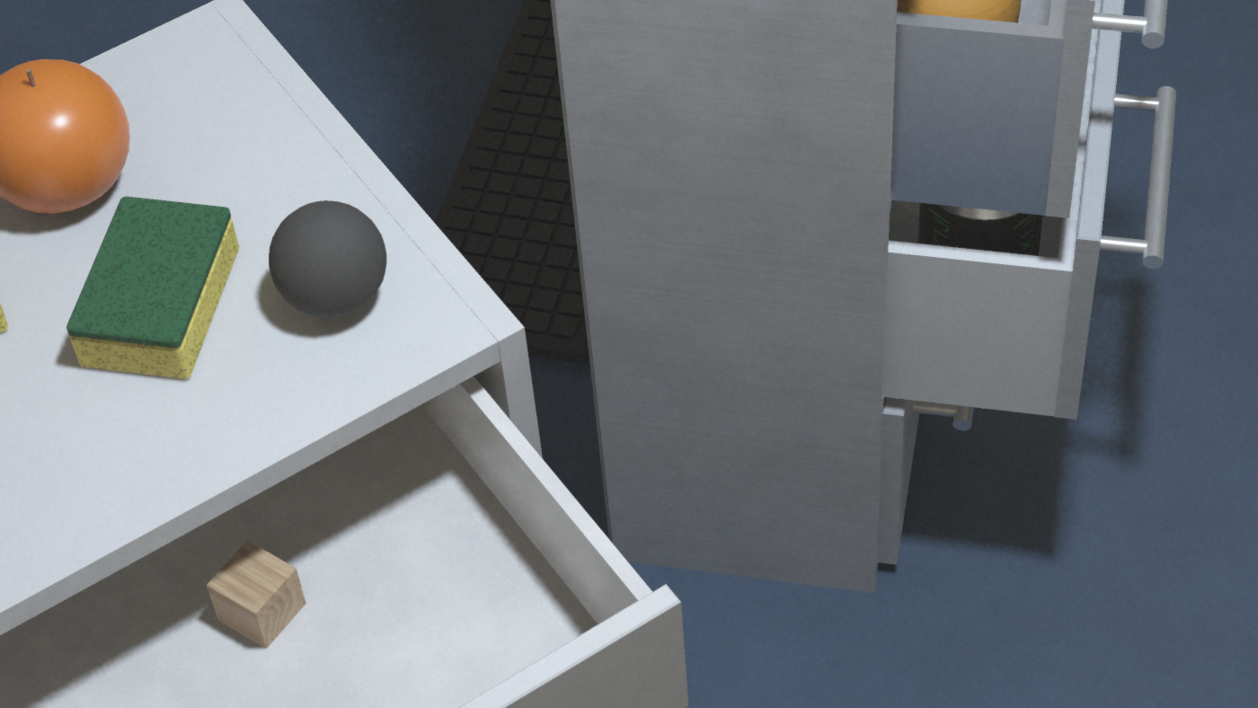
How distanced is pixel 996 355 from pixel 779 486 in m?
0.168

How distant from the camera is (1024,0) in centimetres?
135.7

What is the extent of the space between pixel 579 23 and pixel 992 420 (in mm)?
517

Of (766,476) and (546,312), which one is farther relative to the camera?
(546,312)

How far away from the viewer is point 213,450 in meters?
1.185

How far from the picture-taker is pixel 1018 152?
1.232 meters

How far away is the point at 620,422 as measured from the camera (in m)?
1.438

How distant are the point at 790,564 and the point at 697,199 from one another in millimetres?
322

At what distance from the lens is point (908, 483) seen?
1.558 meters

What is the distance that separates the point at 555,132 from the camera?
1.759 meters

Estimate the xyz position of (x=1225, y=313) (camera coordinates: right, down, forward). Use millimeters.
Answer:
(389, -27, 1645)

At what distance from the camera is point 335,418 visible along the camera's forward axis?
1.193 m

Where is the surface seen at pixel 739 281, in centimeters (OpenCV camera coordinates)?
(5.8, -3.8, 132.2)

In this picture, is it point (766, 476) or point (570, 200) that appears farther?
point (570, 200)

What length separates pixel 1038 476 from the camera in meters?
1.572

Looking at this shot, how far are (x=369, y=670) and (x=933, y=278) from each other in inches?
13.98

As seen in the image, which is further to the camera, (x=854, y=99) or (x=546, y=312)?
(x=546, y=312)
